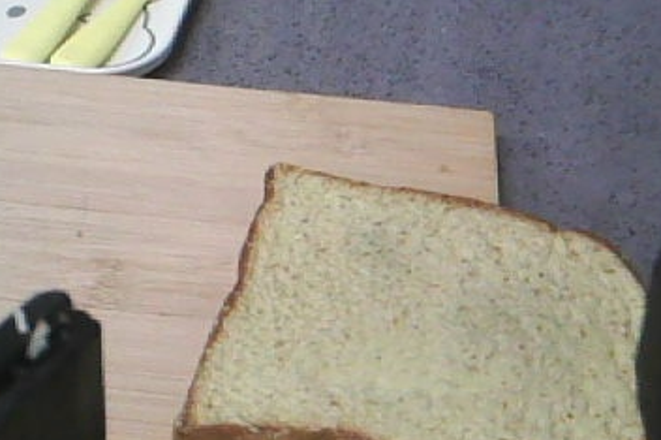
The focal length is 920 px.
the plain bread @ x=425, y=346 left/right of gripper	right
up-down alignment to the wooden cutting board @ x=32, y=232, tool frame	10 centimetres down
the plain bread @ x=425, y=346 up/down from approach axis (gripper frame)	11 centimetres down
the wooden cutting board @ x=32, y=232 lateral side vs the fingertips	left
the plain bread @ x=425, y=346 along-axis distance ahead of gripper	15 centimetres
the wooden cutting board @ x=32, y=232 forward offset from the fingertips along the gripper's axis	21 centimetres
